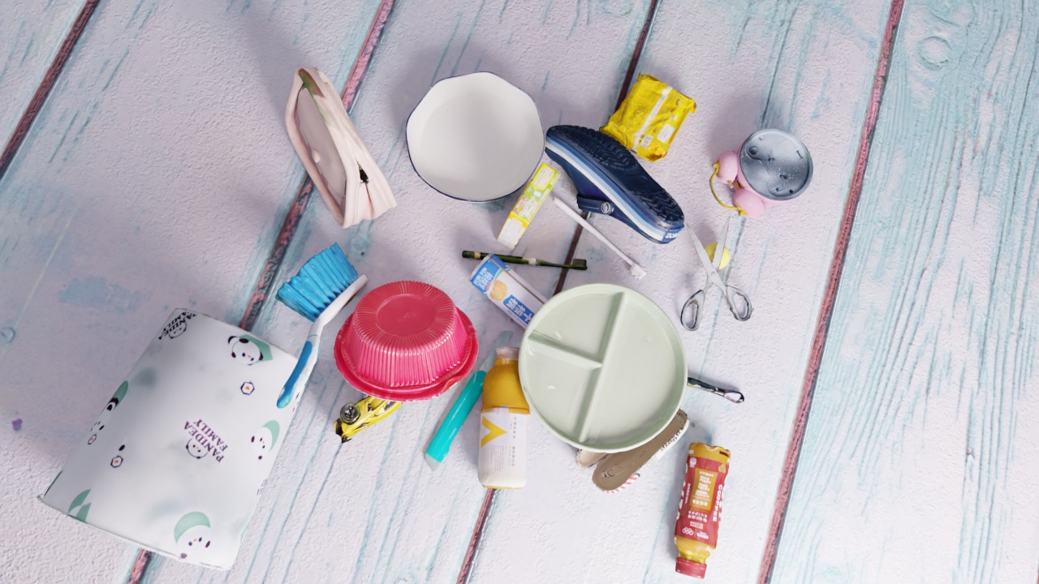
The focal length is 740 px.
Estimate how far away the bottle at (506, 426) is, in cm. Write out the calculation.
Opposite edges: (508, 347), (500, 488)
Actual size parallel to the image plane ~ 19.3 cm
Size in the image = sqrt((508 - 500)**2 + (488 - 347)**2) = 141 px
Depth = focal length * actual size / size in the image = 740 * 19.3 / 141 = 101.3 cm
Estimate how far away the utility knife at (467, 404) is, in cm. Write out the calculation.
Opposite edges: (505, 330), (428, 465)
Actual size parallel to the image plane ~ 21.6 cm
Size in the image = sqrt((505 - 428)**2 + (465 - 330)**2) = 155 px
Depth = focal length * actual size / size in the image = 740 * 21.6 / 155 = 103.1 cm
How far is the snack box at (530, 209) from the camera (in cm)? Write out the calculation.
Opposite edges: (552, 166), (502, 244)
Actual size parallel to the image plane ~ 13.0 cm
Size in the image = sqrt((552 - 502)**2 + (244 - 166)**2) = 93 px
Depth = focal length * actual size / size in the image = 740 * 13.0 / 93 = 103.4 cm
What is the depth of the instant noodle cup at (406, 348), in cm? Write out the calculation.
Opposite edges: (334, 344), (477, 344)
Actual size parallel to the image plane ~ 18.9 cm
Size in the image = 477 - 334 = 143 px
Depth = focal length * actual size / size in the image = 740 * 18.9 / 143 = 97.8 cm
